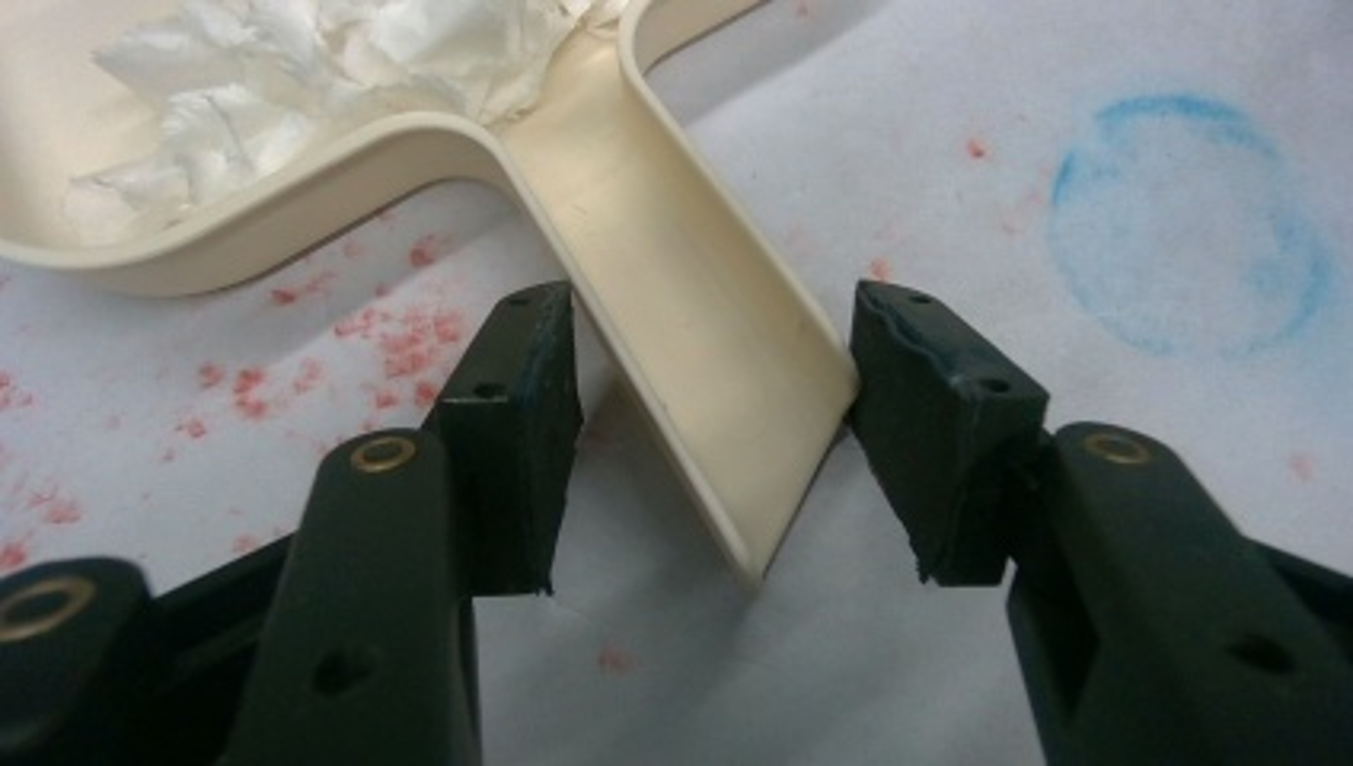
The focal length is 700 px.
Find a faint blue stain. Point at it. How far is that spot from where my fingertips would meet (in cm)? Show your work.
Where the fingertips would meet: pixel (707, 353), depth ≈ 10.8 cm
Faint blue stain: pixel (1195, 263), depth ≈ 11.5 cm
Forward = object depth - fingertip depth = 11.5 - 10.8 = 0.7 cm
Right of the fingertips ≈ 8.2 cm
Down from the fingertips ≈ -1.6 cm
Straight-line distance = sqrt(forward^2 + right^2 + down^2) = sqrt(0.7^2 + 8.2^2 + (-1.6)^2) = 8.4 cm
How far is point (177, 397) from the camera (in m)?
0.114
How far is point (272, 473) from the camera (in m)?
0.111
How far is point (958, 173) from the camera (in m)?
0.120
